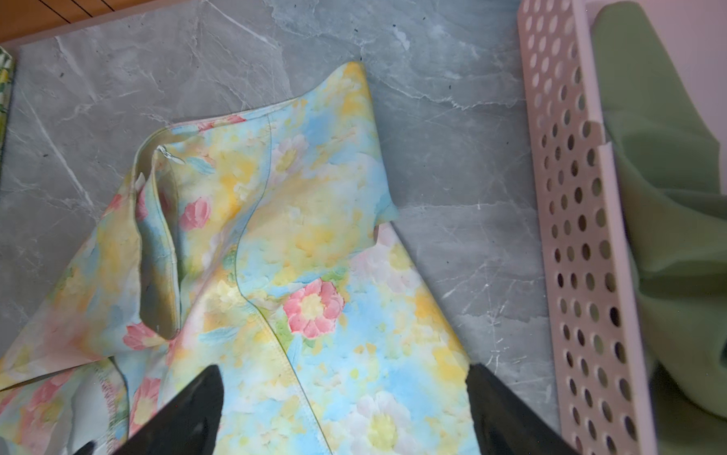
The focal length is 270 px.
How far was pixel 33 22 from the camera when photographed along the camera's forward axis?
334 mm

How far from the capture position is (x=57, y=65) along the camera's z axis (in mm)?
305

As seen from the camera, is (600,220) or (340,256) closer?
(600,220)

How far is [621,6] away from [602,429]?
25.0cm

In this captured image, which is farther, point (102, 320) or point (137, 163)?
point (137, 163)

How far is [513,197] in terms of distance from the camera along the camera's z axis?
217mm

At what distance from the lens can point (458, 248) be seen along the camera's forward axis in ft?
0.712

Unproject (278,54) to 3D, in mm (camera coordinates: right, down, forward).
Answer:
(-85, -161, 264)

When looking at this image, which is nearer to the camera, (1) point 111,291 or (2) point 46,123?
(1) point 111,291

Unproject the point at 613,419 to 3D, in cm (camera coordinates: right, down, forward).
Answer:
(11.8, 8.5, 14.0)

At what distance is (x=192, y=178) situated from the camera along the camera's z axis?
0.256 meters

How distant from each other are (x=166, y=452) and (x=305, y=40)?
0.978ft

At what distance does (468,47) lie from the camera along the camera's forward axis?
0.239 m

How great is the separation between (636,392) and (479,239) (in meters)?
0.112

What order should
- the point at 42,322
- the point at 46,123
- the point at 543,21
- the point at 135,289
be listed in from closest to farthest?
the point at 543,21
the point at 135,289
the point at 42,322
the point at 46,123

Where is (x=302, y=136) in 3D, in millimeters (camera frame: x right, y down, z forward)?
(-57, -78, 246)

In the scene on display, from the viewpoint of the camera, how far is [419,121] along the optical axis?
0.772ft

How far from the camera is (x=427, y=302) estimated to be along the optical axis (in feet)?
0.697

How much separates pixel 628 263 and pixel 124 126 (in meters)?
0.421

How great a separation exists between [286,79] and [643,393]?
30.5 cm

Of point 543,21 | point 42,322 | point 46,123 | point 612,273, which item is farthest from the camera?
point 46,123

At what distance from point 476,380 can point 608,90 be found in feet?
0.713

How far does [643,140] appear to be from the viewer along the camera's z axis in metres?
0.170
